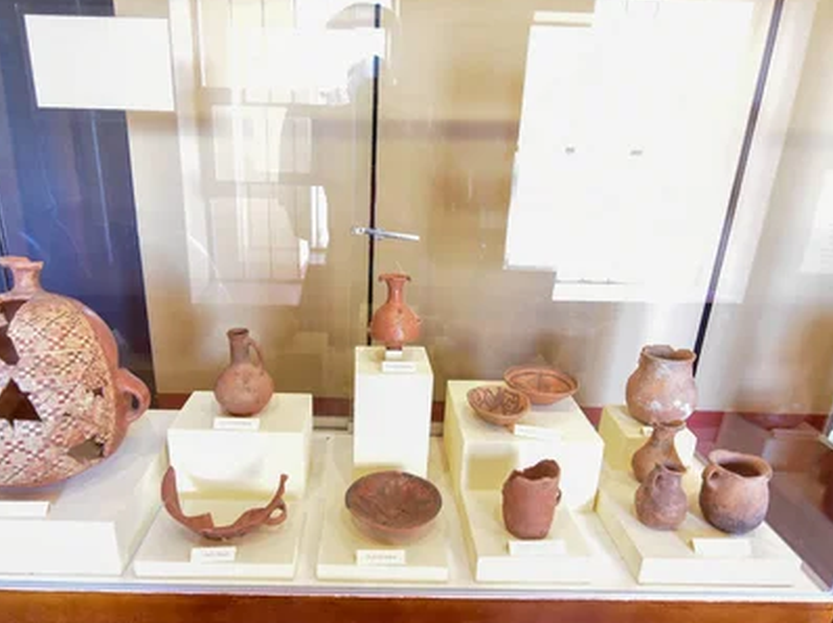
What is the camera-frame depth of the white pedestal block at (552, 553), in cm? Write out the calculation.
Edge pixels: (467, 547), (599, 547)
Actual size parallel to the image plane ~ 22.1 cm
Size in the image = 599 - 467 = 132 px
Focal length ~ 540 px
Distance = focal length * actual size / size in the image = 540 * 22.1 / 132 = 90.4 cm
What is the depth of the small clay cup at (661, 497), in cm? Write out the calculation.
Edge pixels: (662, 463), (662, 531)
Actual size parallel to the image plane ~ 11.9 cm
Size in the image = 531 - 463 = 68 px
Distance = focal length * actual size / size in the image = 540 * 11.9 / 68 = 94.5 cm
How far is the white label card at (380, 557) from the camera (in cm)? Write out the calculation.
Edge pixels: (355, 557), (406, 557)
Actual size parallel to the image plane ~ 8.6 cm
Size in the image = 406 - 355 = 51 px
Distance = focal length * actual size / size in the image = 540 * 8.6 / 51 = 91.1 cm
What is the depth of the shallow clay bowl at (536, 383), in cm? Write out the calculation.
Edge pixels: (506, 383), (576, 383)
Actual size parallel to the image plane ~ 15.9 cm
Size in the image = 576 - 506 = 70 px
Distance = focal length * actual size / size in the image = 540 * 15.9 / 70 = 122.7 cm
